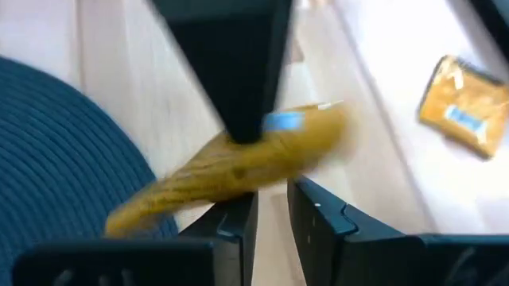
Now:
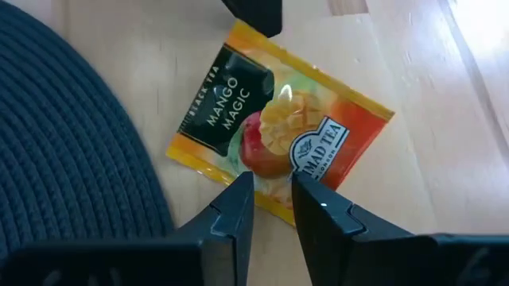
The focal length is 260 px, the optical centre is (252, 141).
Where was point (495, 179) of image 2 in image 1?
[377, 177]
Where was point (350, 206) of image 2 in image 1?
on the gripper
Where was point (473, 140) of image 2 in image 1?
[364, 152]
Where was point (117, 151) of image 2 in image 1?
[129, 178]
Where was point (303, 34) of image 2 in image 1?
hidden
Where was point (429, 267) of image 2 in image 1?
on the gripper
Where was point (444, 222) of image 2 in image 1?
hidden
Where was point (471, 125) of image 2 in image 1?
[362, 143]
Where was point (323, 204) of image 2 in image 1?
on the gripper
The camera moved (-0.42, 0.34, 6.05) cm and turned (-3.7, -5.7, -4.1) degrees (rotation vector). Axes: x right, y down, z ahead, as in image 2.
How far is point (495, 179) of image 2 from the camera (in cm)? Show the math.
Match in image 1: (377, 177)
Lens distortion: small
Without the rotation = (377, 177) rotated by (3.7, 5.7, 4.1) degrees = (407, 172)
Disparity in x = 407 - 495 = -88 px
Pixels from centre = 407 - 252 = 155 px
Depth = (focal length * move right - pixels from centre * move ahead) / disparity = (260 * (-0.42) - 155 * 6.05) / (-88) = (-109.2 - 937.75) / (-88) = -1046.95 / (-88) = 11.9 cm
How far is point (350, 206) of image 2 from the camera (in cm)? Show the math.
Match in image 1: it moves with the camera, so can't triangulate
Estimated depth ≈ 7.4 cm
